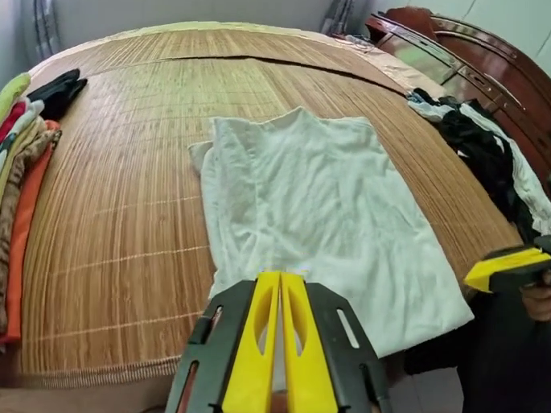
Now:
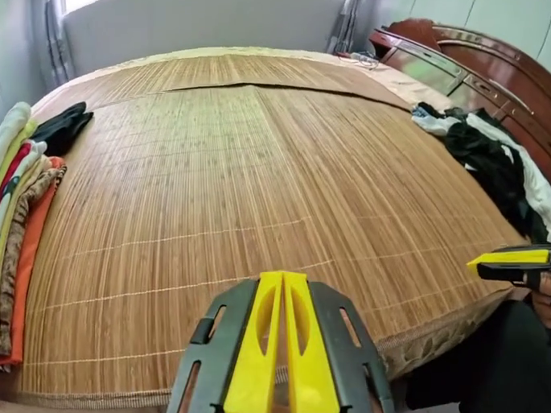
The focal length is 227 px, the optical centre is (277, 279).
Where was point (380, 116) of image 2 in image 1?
[379, 98]
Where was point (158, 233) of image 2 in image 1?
[177, 192]
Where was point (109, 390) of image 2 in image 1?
[134, 359]
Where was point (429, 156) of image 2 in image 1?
[426, 140]
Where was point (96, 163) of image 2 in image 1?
[96, 126]
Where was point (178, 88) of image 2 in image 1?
[177, 57]
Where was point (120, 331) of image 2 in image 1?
[142, 293]
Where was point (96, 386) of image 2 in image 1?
[116, 357]
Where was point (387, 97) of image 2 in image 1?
[384, 80]
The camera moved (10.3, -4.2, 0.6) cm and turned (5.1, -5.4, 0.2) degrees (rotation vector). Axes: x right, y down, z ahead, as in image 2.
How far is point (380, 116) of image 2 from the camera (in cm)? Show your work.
In image 1: (379, 98)
Lens distortion: too large to triangulate
Depth: about 108.7 cm
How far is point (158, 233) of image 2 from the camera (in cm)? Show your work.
In image 1: (177, 192)
Lens distortion: too large to triangulate
Depth: about 50.3 cm
